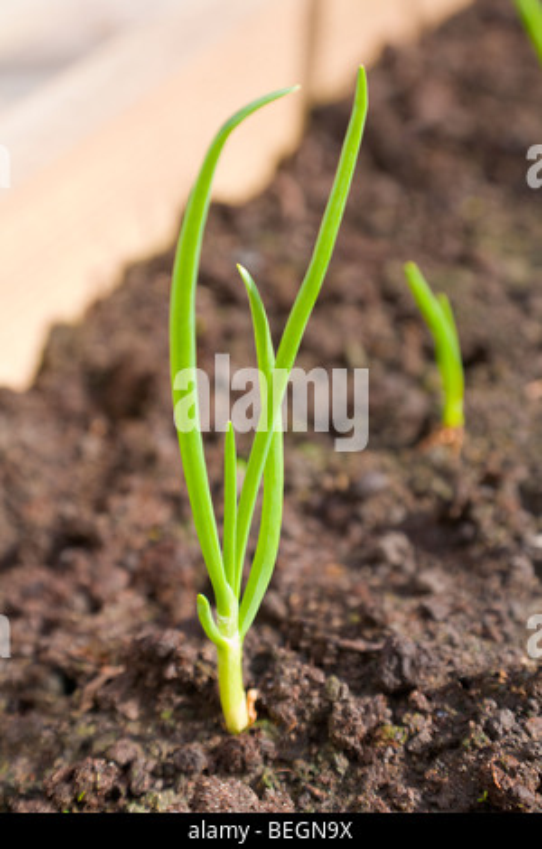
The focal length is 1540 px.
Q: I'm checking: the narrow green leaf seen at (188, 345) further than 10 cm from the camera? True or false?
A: true
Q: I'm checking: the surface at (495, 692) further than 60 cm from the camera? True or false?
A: false
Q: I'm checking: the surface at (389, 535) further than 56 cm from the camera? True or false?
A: false
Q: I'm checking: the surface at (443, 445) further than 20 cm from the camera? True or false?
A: true
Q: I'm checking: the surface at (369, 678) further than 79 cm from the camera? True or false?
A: false
